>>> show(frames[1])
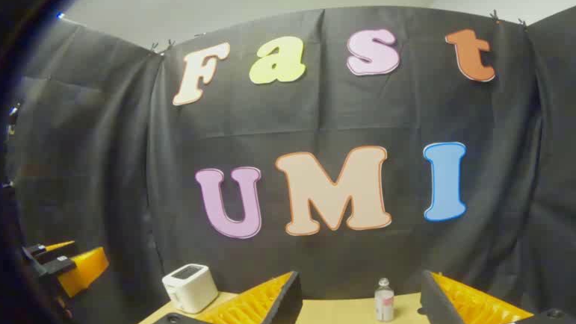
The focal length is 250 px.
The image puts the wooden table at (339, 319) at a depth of 0.628m.
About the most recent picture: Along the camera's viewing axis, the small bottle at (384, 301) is 0.562m out.
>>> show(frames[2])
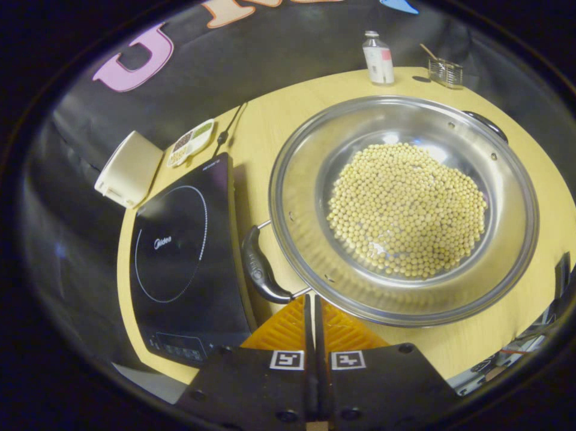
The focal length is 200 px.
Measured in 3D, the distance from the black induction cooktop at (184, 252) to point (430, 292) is 0.286m.
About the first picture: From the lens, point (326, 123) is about 0.775m away.
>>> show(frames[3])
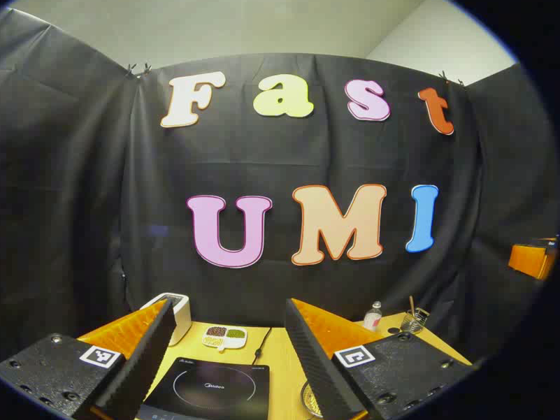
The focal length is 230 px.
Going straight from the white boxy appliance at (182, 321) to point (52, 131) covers 0.869m.
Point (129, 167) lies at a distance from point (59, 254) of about 0.502m.
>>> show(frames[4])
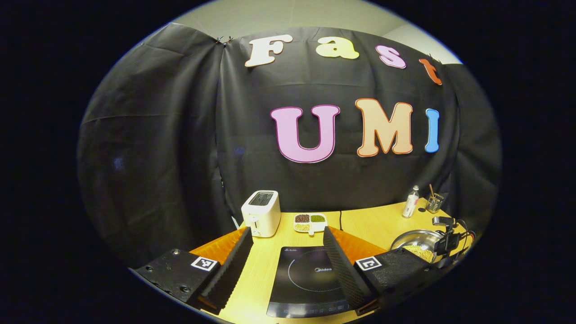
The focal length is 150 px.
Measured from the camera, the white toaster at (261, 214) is 0.472m away.
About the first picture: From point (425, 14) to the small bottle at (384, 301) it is 1.242m.
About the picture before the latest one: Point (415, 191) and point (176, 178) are 0.887m apart.
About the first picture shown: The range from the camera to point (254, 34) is 0.880m.
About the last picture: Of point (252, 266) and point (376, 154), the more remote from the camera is point (376, 154).
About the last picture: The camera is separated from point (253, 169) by 0.696m.
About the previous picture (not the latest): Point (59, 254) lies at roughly 0.442m from the camera.
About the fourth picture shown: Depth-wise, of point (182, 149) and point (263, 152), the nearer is point (182, 149).
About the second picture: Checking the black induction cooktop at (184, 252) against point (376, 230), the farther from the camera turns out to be the black induction cooktop at (184, 252).
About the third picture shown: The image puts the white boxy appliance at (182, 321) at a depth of 0.619m.
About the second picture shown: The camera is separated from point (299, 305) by 0.121m.
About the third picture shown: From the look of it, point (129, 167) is 0.758m from the camera.
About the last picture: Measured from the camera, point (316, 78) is 0.537m away.
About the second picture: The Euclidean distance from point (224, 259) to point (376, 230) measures 0.171m.
